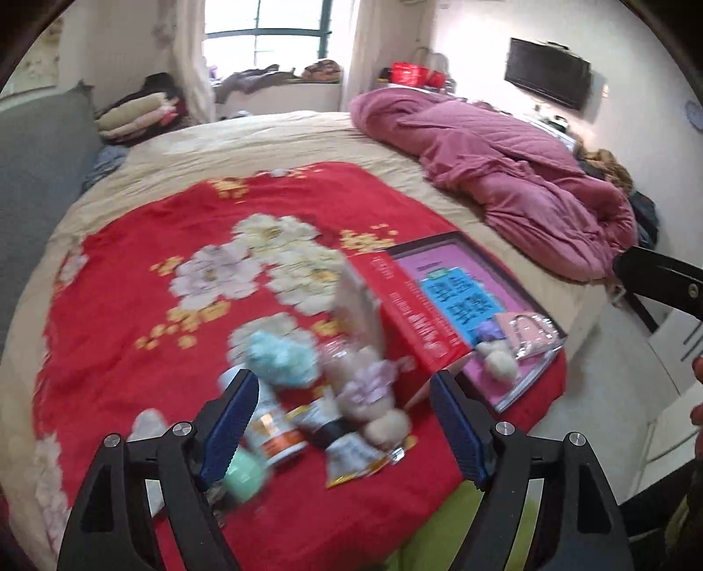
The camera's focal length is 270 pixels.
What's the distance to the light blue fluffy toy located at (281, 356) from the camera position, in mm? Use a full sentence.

The light blue fluffy toy located at (281, 356) is at a depth of 276 mm.

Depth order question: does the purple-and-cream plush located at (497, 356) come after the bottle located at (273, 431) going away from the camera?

Yes

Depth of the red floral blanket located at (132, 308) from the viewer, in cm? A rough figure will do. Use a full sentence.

The red floral blanket located at (132, 308) sits 34 cm from the camera.

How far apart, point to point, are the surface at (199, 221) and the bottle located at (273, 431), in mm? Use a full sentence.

The real-world distance between the surface at (199, 221) and the bottle located at (273, 431) is approximately 471 mm.

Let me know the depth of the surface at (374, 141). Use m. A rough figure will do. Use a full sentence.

Relative to the camera, the surface at (374, 141) sits at a depth of 1.06 m.

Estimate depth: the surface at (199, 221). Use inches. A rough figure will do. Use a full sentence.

Seen from the camera, the surface at (199, 221) lies at a depth of 20 in.

